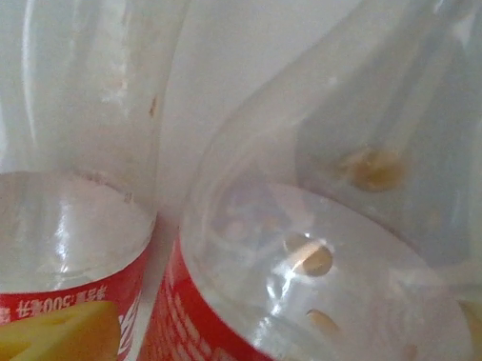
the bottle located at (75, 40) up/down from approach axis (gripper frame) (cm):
6 up
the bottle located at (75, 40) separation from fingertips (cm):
11
